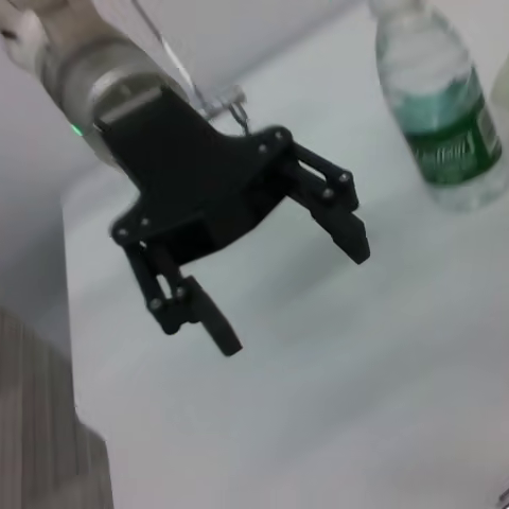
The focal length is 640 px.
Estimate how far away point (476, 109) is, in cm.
41.3
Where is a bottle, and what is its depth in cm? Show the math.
Location: (431, 85)
Opposite edges: (394, 114), (479, 85)
Apparent size = √((479 - 394)² + (114 - 85)²) = 90 px
Physical size ≈ 5.6 cm
Depth = focal length · physical size / apparent size = 640 · 5.6 / 90 = 39.8 cm
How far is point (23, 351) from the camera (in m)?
2.121
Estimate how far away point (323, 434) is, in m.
0.389
